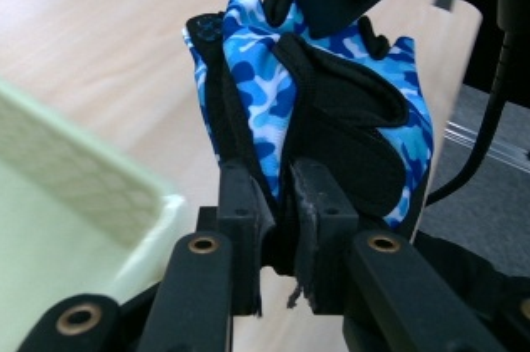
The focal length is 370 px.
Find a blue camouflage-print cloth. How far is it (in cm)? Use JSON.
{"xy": [250, 37], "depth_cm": 10.4}
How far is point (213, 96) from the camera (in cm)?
10.7
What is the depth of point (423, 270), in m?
0.060
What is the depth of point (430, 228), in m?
1.092
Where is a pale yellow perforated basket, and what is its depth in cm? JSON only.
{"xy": [32, 222], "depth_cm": 21.0}
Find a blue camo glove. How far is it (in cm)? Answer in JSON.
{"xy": [302, 98], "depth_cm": 9.7}
